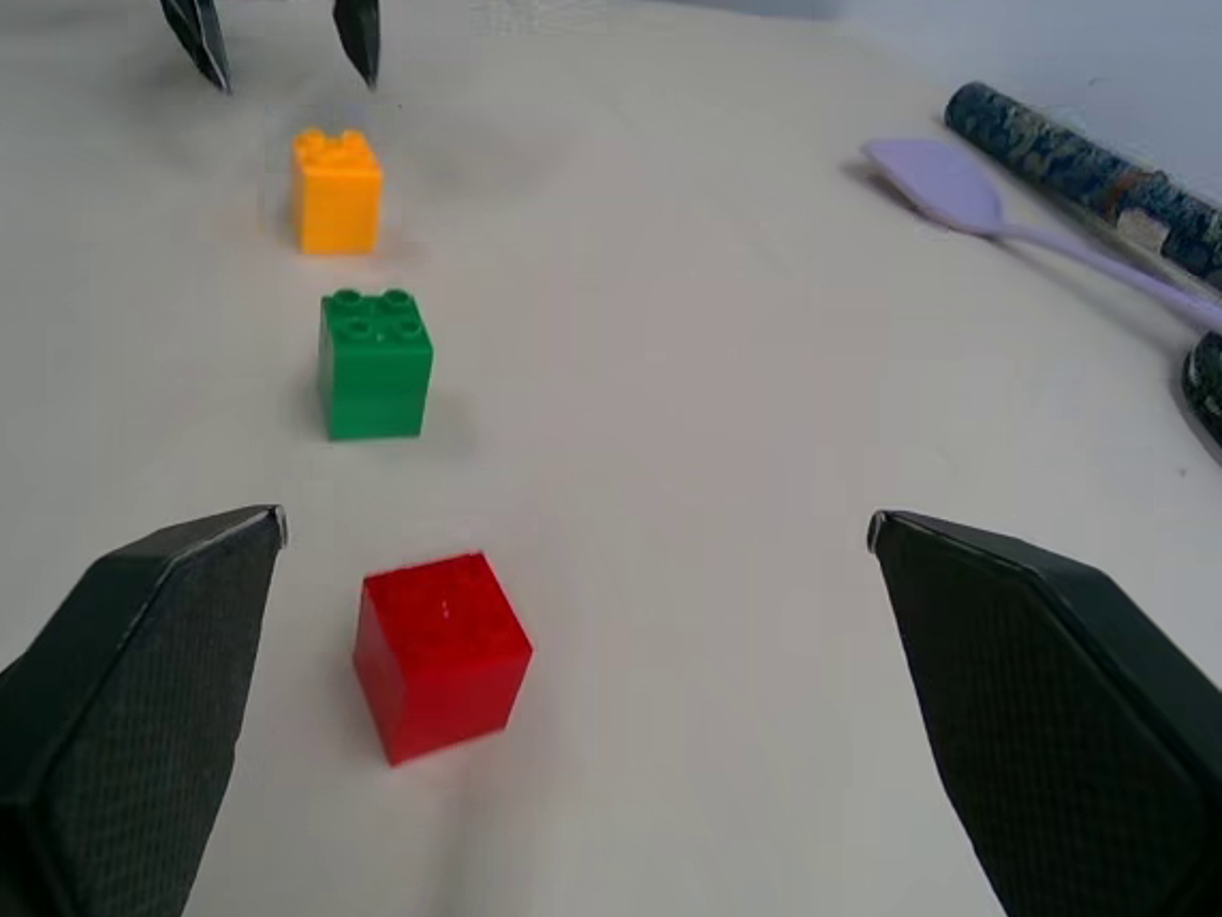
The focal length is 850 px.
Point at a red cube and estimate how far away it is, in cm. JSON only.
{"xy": [439, 653], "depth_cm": 17.7}
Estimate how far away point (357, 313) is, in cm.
26.0
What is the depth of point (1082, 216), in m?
0.61
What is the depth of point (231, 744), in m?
0.08
